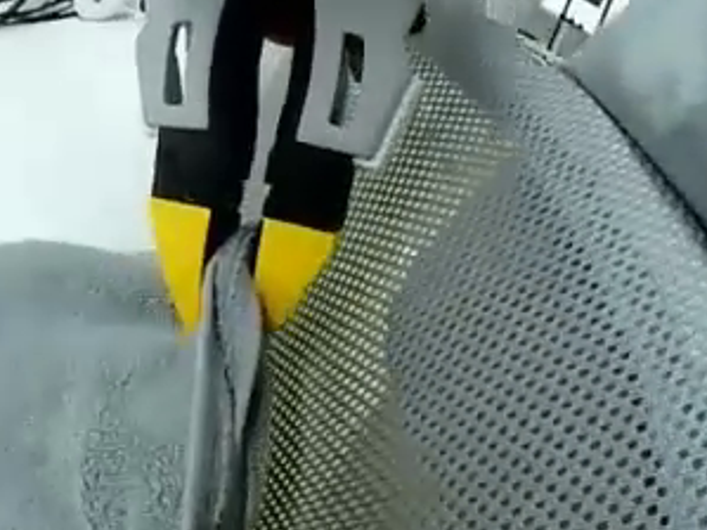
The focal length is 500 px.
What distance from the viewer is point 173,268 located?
0.495 feet

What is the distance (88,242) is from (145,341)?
4.70 inches

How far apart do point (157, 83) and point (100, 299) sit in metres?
0.079

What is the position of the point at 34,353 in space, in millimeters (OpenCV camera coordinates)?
(-104, 26, 140)

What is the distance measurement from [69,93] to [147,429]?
341mm

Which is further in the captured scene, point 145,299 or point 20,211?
point 20,211

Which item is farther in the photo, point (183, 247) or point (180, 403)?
point (183, 247)

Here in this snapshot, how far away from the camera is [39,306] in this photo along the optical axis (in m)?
0.155

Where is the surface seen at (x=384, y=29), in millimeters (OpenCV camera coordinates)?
(13, -66, 131)

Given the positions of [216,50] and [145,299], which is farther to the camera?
[145,299]

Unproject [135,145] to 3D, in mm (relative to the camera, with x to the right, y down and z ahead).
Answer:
(-141, -87, 314)

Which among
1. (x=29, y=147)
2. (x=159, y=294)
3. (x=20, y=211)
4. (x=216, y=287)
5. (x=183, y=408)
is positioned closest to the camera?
(x=183, y=408)

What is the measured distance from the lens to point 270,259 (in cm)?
14.7

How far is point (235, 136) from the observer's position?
0.156 meters

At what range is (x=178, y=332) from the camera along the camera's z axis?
6.05 inches

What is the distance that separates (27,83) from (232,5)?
1.055 feet

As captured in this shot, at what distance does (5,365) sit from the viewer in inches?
5.29

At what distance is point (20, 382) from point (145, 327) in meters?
0.046

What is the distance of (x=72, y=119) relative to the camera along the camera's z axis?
31.9 cm

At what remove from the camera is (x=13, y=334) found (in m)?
0.143

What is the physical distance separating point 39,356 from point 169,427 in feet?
0.191

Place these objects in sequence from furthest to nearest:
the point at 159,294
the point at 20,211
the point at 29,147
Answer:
the point at 29,147, the point at 20,211, the point at 159,294

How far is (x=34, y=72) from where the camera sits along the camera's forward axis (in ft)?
1.206
